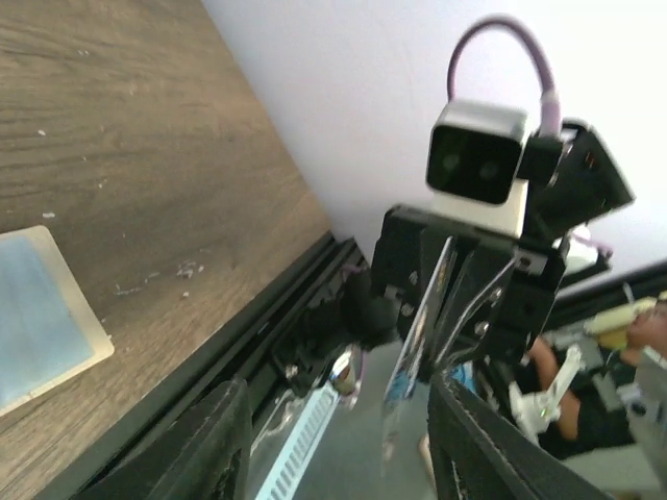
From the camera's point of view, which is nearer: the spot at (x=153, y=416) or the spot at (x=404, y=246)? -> the spot at (x=404, y=246)
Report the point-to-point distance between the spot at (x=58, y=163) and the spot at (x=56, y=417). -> approximately 203 millimeters
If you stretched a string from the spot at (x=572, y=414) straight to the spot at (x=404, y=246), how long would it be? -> approximately 1381 millimeters
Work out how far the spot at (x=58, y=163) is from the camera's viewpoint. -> approximately 336 millimeters
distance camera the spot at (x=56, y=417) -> approximately 259 millimeters
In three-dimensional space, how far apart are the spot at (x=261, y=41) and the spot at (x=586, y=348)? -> approximately 815 millimeters
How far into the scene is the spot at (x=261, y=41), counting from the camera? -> approximately 740 millimeters
